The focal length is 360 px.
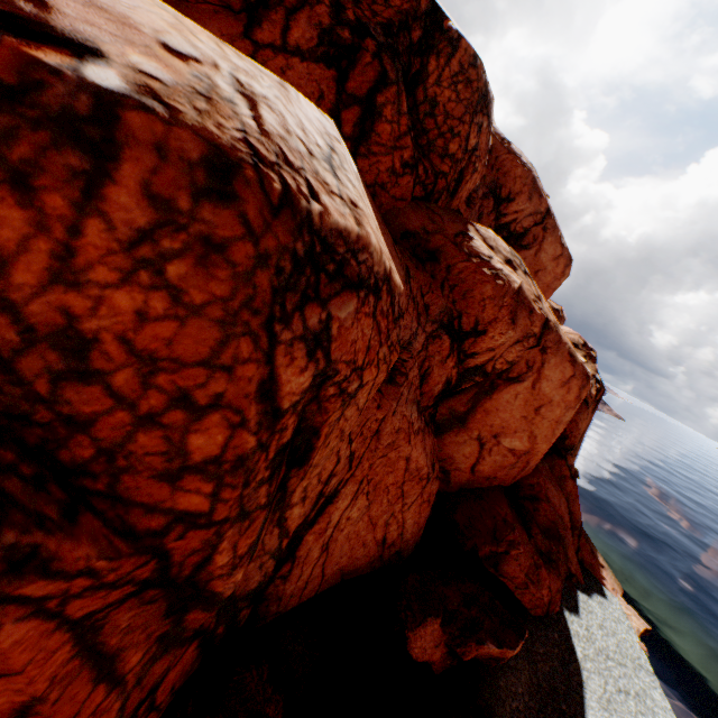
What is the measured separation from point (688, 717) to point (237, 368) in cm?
3151

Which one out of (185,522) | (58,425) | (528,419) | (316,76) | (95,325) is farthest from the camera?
(528,419)

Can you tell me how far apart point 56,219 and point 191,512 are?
3.69m

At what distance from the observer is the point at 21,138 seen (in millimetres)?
3229

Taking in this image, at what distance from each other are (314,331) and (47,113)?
11.6ft

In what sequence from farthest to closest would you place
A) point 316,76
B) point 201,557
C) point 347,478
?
point 316,76 → point 347,478 → point 201,557

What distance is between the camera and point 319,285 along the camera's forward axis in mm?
5316

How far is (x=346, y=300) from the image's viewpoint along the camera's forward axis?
19.6ft

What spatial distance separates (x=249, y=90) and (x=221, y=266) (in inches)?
126

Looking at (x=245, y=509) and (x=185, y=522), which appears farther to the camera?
(x=245, y=509)

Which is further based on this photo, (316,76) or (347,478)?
(316,76)

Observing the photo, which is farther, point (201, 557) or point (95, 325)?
point (201, 557)

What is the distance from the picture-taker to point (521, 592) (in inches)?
695

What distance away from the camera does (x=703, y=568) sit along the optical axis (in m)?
40.7

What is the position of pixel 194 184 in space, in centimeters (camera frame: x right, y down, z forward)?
(-177, -188, 387)

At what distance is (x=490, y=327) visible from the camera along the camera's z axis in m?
15.2

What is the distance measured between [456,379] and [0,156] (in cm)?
1491

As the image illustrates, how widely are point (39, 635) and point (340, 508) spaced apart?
308 inches

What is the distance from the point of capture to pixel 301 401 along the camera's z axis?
5.62m

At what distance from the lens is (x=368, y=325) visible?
708cm

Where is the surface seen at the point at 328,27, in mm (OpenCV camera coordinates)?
(-949, -10194, 11039)

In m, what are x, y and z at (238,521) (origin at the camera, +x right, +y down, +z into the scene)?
(-1.85, 2.48, 5.50)

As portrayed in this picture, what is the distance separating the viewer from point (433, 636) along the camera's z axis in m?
11.8
